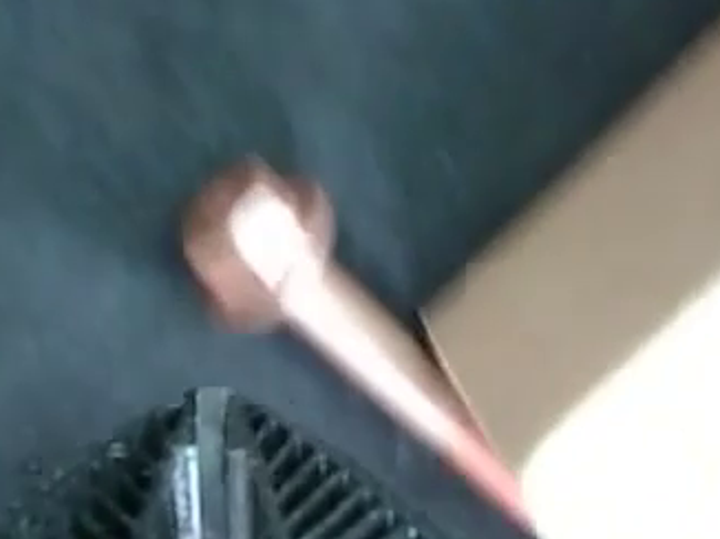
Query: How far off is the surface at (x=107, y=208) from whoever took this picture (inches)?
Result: Around 5.2 inches.
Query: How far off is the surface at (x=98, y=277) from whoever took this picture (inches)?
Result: Around 5.3 inches.
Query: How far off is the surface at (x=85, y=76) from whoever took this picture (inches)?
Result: Around 4.9 inches.
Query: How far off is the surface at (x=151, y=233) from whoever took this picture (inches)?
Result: Around 5.3 inches.
